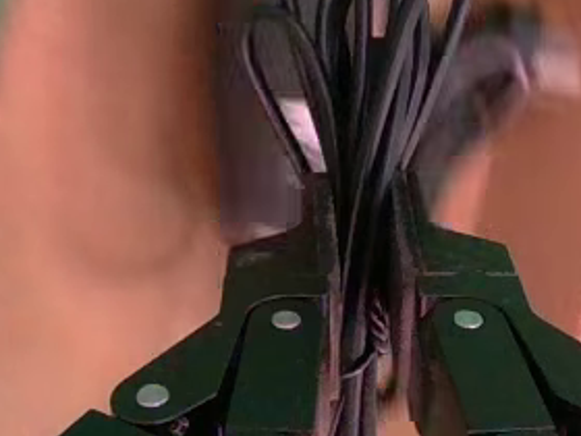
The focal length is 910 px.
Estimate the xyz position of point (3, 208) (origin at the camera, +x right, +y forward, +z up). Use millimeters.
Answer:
(-74, 234, 2)

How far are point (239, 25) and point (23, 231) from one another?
0.272 feet

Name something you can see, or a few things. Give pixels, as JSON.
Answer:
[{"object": "looped thin mouse cable", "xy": [370, 44]}]

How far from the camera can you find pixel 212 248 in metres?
0.263

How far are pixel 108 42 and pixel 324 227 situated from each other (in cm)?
13.1

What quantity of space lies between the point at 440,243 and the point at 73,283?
140mm

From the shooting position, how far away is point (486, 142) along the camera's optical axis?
0.959 feet

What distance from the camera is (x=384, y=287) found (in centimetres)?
14.8

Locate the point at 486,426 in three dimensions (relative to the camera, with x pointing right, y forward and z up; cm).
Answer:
(2.0, 9.3, -2.1)

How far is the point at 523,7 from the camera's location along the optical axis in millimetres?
290

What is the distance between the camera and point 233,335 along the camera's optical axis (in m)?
0.113

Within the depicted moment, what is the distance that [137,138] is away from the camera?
25.0cm

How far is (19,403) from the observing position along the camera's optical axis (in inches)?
9.45

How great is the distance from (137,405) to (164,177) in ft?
0.519

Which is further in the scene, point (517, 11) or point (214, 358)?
point (517, 11)

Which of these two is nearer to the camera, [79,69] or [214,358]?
[214,358]

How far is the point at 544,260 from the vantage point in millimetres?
279
